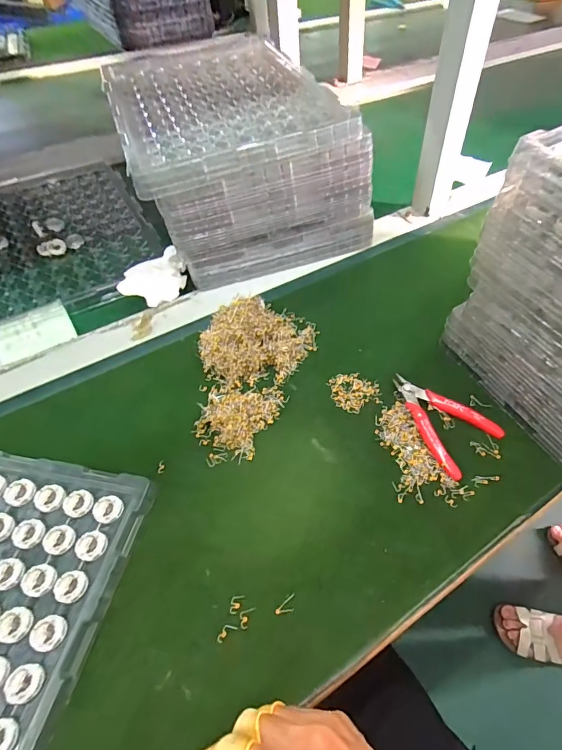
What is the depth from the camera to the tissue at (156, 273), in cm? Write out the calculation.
Edge pixels: (119, 293), (182, 258)
True size across the line of sight ≈ 9.2 cm
Size in the image = √((182 − 119)² + (293 − 258)²) = 72 px
Focal length ≈ 410 px
Distance = focal length × true size ÷ size in the image = 410 × 9.2 ÷ 72 = 52.4 cm
